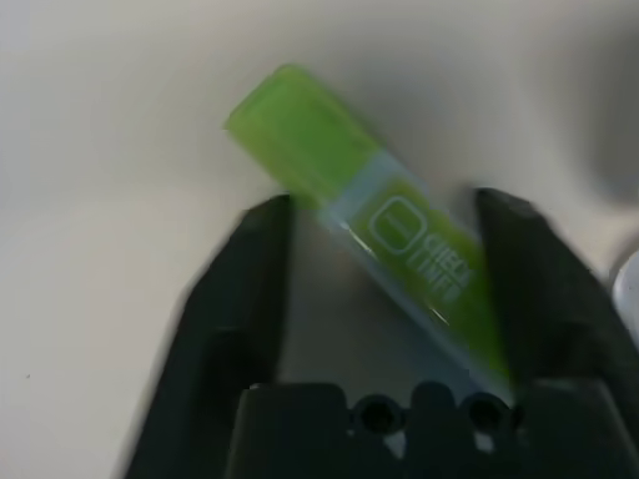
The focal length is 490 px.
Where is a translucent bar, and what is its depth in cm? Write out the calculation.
Position in the image: (368, 231)
Endpoints: (256, 88), (497, 332)
Size in pixels = √((497 − 256)² + (332 − 88)²) = 343 px
Actual size ≈ 8.4 cm
Depth = focal length × actual size / size in pixels = 490 × 8.4 / 343 = 12.0 cm
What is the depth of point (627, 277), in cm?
12.2
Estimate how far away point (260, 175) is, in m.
0.132
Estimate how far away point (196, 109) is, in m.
0.137
